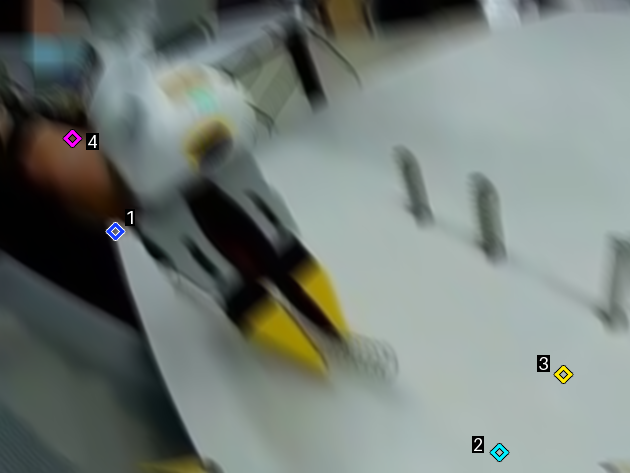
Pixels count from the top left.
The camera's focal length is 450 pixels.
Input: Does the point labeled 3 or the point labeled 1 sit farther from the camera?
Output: The point labeled 1
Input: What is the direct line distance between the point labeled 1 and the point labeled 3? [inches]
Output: Roughly 23.4 inches
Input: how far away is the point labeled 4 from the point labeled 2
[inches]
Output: Roughly 12.6 inches
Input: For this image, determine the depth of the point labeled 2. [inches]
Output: Roughly 7.4 inches
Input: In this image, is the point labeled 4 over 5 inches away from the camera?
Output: Yes
